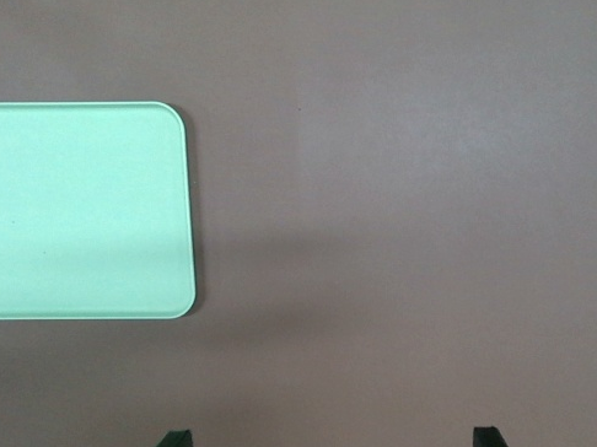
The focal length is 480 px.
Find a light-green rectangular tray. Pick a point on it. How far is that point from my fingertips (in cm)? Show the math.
Where the fingertips would meet: pixel (334, 435), depth: about 16.4 cm
Light-green rectangular tray: pixel (80, 205), depth: about 58.4 cm
Forward = object depth - fingertip depth = 58.4 - 16.4 = 42.0 cm
Right of the fingertips: about -34.2 cm
Down from the fingertips: about -13.0 cm
Distance = sqrt(forward^2 + right^2 + down^2) = sqrt(42.0^2 + (-34.2)^2 + (-13.0)^2) = 55.7 cm
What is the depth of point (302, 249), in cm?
59.9
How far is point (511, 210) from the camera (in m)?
0.589
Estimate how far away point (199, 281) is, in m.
0.606
